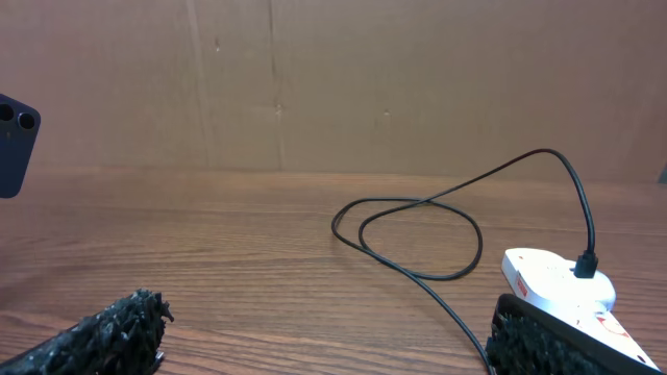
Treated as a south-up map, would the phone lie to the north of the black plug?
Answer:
no
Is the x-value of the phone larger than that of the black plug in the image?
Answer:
no
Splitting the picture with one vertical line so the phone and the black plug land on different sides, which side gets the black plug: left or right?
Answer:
right
